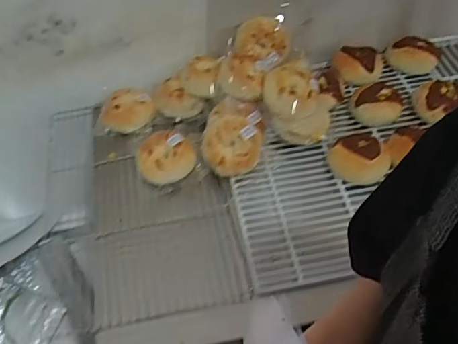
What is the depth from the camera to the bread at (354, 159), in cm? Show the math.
Opposite edges: (327, 159), (390, 159)
Real size across the line of sight ≈ 11.6 cm
Apparent size = 390 - 327 = 63 px
Focal length ≈ 480 px
Depth = focal length * real size / apparent size = 480 * 11.6 / 63 = 88.4 cm
